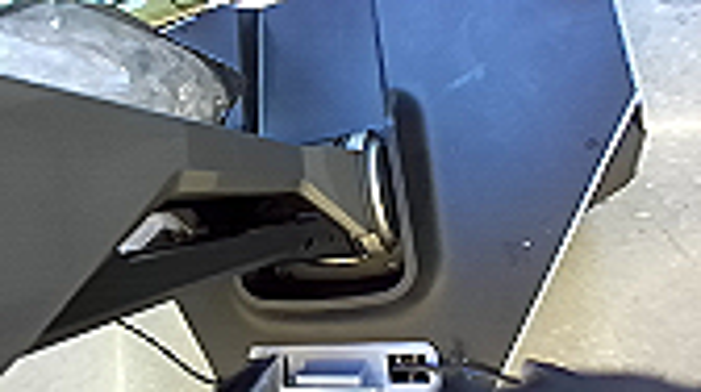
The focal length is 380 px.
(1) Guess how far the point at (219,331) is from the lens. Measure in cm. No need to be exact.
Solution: 48
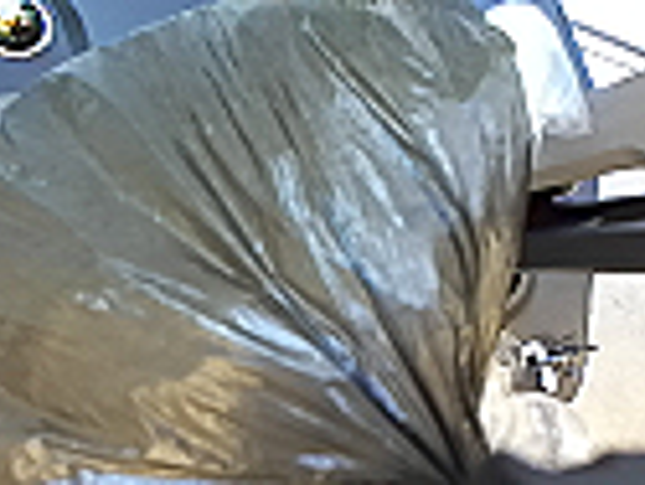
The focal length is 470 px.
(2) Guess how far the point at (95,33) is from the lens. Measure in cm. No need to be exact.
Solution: 42
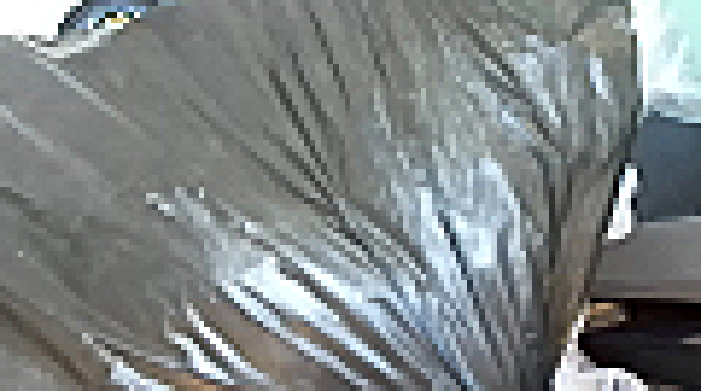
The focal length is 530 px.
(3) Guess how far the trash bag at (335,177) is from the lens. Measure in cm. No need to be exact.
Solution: 13
